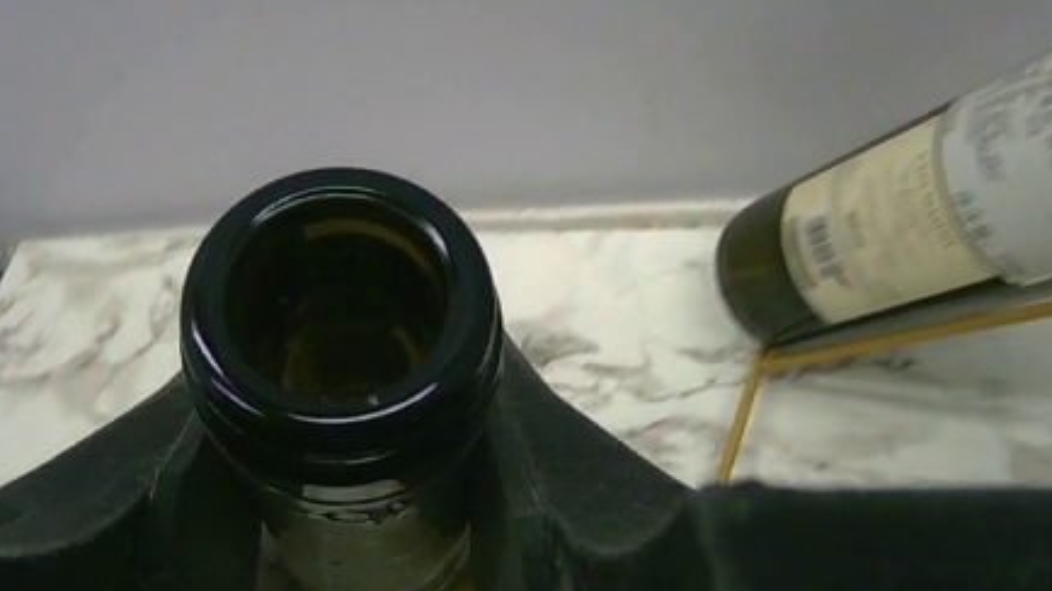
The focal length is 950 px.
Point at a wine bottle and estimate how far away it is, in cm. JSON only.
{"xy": [1043, 178], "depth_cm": 27.6}
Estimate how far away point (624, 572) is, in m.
0.046
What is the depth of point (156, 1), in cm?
47.7
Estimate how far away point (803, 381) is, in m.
0.429
